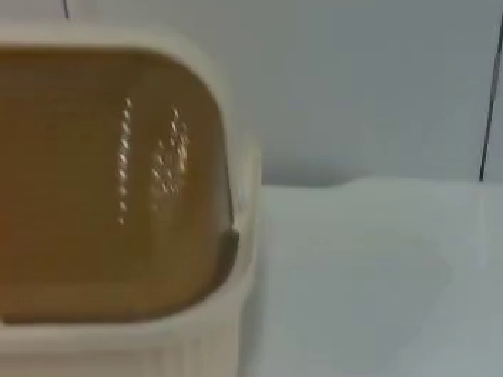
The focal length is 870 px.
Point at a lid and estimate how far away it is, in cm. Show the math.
Pixel: (40, 168)
Edges: (44, 27), (44, 320)
Size in the image = 320 − 27 = 293 px
Physical size ≈ 17.4 cm
Depth = focal length × physical size / size in the image = 870 × 17.4 / 293 = 51.7 cm
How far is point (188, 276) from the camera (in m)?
0.513
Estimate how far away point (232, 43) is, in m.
0.799
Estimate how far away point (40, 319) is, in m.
0.493
